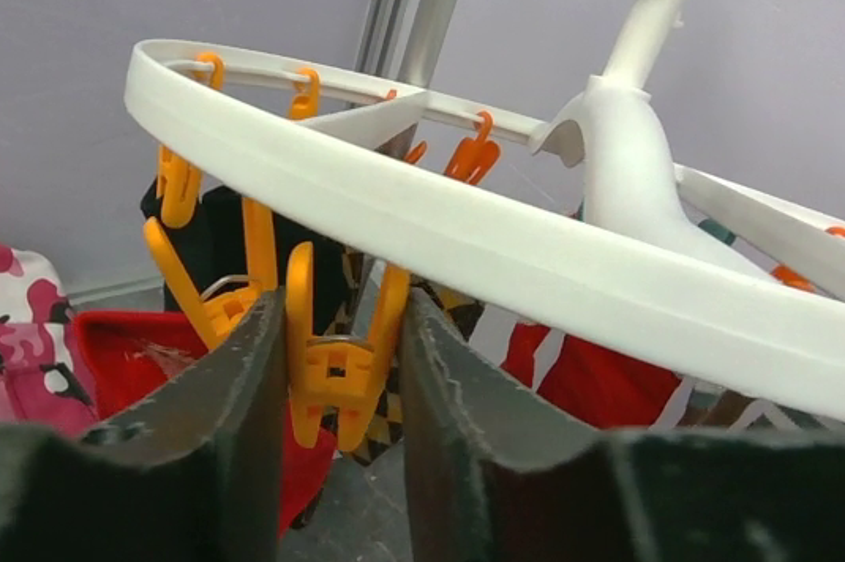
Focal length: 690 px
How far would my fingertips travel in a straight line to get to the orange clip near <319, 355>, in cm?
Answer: 1.6 centimetres.
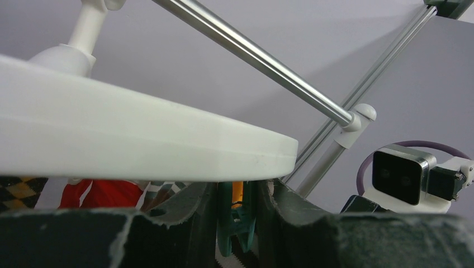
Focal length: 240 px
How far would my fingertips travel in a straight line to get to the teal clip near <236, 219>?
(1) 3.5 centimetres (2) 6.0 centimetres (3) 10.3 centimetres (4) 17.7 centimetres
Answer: 1
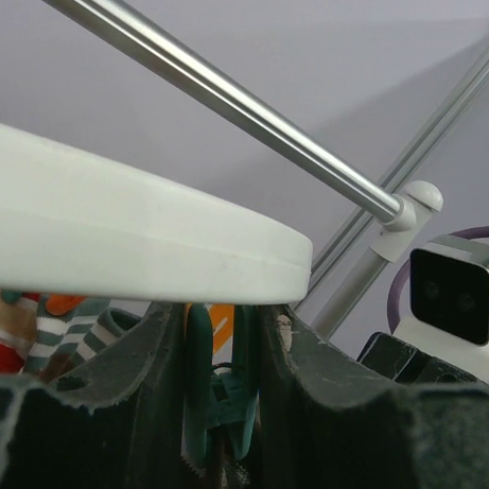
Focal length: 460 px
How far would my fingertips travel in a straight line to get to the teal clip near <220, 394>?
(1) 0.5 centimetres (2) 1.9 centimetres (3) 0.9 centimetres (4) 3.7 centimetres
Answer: 4
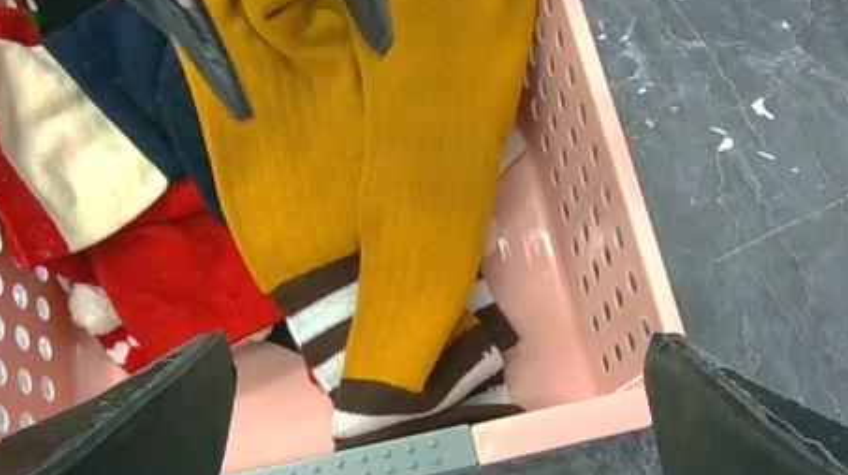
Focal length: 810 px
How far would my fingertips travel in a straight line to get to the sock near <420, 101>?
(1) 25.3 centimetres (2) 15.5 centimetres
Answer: 2
